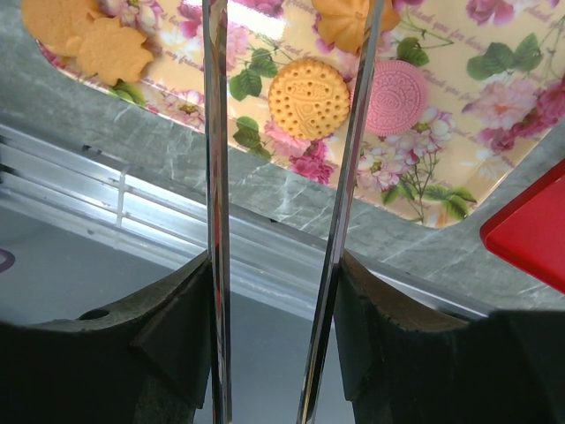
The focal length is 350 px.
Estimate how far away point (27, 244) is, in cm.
33.9
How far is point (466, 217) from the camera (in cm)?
25.3
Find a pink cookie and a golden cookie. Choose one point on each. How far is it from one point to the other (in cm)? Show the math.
Pink cookie: pixel (399, 90), depth ~ 19.7 cm
Golden cookie: pixel (309, 93), depth ~ 20.1 cm
Difference across the image ~ 5.1 cm
Depth difference = 20.1 - 19.7 = 0.4 cm
Distance = sqrt(difference across the image**2 + depth difference**2) = sqrt(5.1**2 + 0.4**2) = 5.1 cm
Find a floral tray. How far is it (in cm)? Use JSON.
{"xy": [489, 56], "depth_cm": 18.6}
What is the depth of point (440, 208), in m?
0.244
